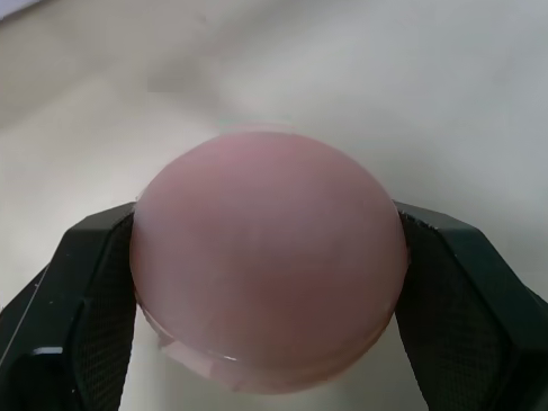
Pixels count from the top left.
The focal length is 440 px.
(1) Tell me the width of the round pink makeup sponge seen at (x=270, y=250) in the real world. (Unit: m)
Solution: roughly 0.051 m
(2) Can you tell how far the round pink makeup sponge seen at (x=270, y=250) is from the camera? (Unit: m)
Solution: roughly 0.078 m
